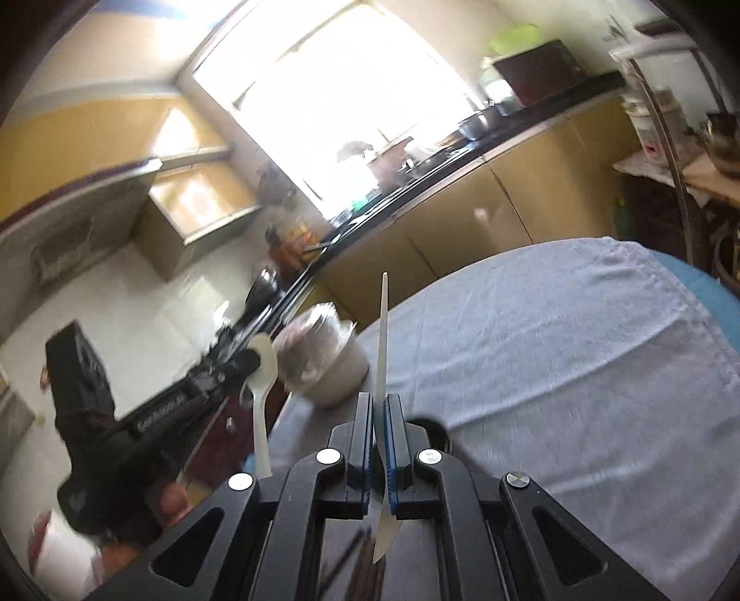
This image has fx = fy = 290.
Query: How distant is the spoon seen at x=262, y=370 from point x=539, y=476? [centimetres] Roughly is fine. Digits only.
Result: 25
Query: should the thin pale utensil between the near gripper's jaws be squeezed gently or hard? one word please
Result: gently
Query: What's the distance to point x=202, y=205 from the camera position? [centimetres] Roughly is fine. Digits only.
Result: 115
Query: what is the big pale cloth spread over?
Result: the cloth is spread over the table.
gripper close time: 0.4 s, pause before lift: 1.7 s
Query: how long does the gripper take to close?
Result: 0.4 s
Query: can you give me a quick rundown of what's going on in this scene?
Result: this is a tilted view of a kitchen with yellowish cabinets, a dark countertop and a bright window. two black grippers are at work near a cloth-covered surface, each holding a pale utensil. there are pots, containers and other kitchen clutter in the background.
